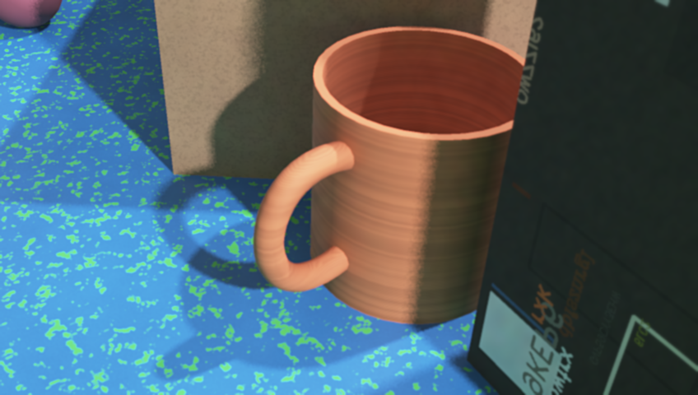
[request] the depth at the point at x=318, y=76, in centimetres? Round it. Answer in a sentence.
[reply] The distance between the lens and the point at x=318, y=76 is 27cm.
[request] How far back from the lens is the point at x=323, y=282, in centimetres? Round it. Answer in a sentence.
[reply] By my estimate, the point at x=323, y=282 is 28cm from the camera.
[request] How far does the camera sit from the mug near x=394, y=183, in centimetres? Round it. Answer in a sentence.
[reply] From the viewpoint of this photo, the mug near x=394, y=183 is 26cm away.
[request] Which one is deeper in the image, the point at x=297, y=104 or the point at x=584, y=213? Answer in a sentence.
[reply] Of the point at x=584, y=213 and the point at x=297, y=104, the more remote from the camera is the point at x=297, y=104.
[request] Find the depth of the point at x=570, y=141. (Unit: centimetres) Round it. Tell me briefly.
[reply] From the lens, the point at x=570, y=141 is about 20cm away.
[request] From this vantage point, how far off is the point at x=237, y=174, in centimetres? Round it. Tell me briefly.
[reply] The depth of the point at x=237, y=174 is 36cm.
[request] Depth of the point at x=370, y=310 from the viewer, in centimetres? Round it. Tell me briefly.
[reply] The point at x=370, y=310 sits 30cm from the camera.
